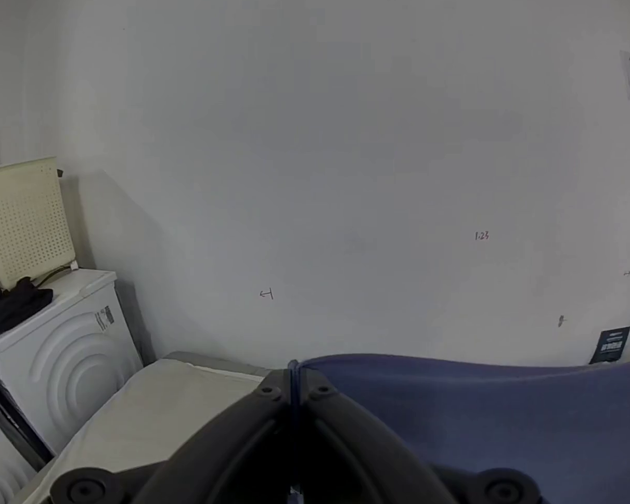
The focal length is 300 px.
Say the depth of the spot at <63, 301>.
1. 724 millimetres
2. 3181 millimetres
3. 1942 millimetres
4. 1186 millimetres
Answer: 1.
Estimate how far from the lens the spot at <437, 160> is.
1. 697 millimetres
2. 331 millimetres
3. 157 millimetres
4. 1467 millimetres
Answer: 1.
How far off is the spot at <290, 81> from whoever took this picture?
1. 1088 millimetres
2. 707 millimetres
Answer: 2.
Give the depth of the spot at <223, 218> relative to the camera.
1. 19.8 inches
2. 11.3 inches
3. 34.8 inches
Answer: 3.
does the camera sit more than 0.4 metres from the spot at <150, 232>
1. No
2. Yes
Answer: 2.
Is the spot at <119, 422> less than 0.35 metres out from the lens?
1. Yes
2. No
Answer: 2.
